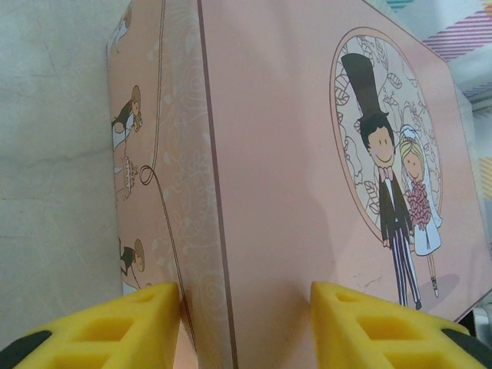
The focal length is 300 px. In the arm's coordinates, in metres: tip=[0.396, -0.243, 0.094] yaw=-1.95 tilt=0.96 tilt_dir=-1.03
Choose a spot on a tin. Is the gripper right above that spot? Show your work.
Tin: pixel (277, 154)
Spot straight below the gripper: (244, 299)
Gap right in the picture ≈ 0.006 m
Gap up in the picture ≈ 0.045 m
Picture right, in the arm's axes = (cos(yaw), sin(yaw)) = (cos(-1.95), sin(-1.95)) = (-0.370, -0.929)
Picture up, in the arm's axes = (-sin(yaw), cos(yaw)) = (0.929, -0.370)
Move = gap right × picture right + gap up × picture up = 0.006 × (-0.370, -0.929) + 0.045 × (0.929, -0.370) = (0.040, -0.022) m
New position = tip + move = (0.396, -0.243) + (0.040, -0.022) = (0.436, -0.265) m
Distance to move = √(0.040² + (-0.022)²) = 0.046 m
Lined up (within 0.02 m)? 0.046 ≥ 0.02, so no
